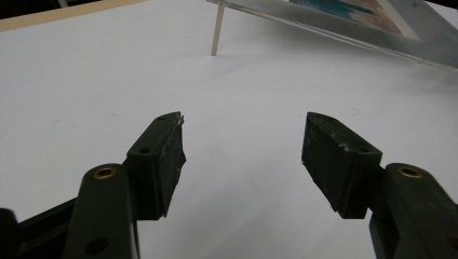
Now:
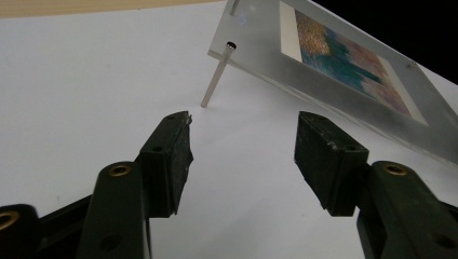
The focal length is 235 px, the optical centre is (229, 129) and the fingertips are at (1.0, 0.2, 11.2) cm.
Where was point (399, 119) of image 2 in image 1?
[389, 37]
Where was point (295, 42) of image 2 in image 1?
out of view
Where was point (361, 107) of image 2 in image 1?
[346, 28]
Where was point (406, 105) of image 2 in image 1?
[399, 27]
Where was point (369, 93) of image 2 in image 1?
[357, 20]
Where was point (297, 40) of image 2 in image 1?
out of view
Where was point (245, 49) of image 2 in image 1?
out of view
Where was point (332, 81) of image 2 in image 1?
[317, 13]
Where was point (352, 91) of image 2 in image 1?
[338, 18]
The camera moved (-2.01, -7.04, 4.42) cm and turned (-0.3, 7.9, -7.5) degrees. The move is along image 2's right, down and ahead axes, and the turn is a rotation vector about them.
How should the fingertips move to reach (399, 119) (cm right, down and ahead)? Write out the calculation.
Same point in image 1: (389, 37)
Lens distortion: small
Corrected for the turn = (389, 37) rotated by (0.3, -7.9, 7.5) degrees = (355, 61)
Parallax in y = 61 - 119 = -58 px
Pixels from centre = 61 - 129 = -68 px
Depth = (focal length * move down - pixels from centre * move ahead) / parallax = (235 * (-7.04) - (-68) * 4.42) / (-58) = (-1654.4 - (-300.56)) / (-58) = -1353.84 / (-58) = 23.3 cm
Right of the camera ≈ 17.0 cm
Down from the camera ≈ -1.1 cm
From the fingertips = (right, down, depth) - fingertips = (17.0, -1.1, 23.3) - (1.0, 0.2, 11.2) = (16.0, -1.3, 12.1) cm
If I closed now, would that point be between the fingertips? no
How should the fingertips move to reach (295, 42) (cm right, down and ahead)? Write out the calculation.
Same point in image 1: out of view, so can't triangulate
Estimated depth ≈ 23.5 cm
Right of the camera = (x - centre x) * depth / focal length = (295 - 229) * 23.5 / 235 = 6.6 cm
Down from the camera = (y - centre y) * depth / focal length = (42 - 129) * 23.5 / 235 = -8.7 cm
From the fingertips = (right, down, depth) - fingertips = (6.6, -8.7, 23.5) - (1.0, 0.2, 11.2) = (5.6, -8.9, 12.3) cm
If I closed now, would that point be between the fingertips? no
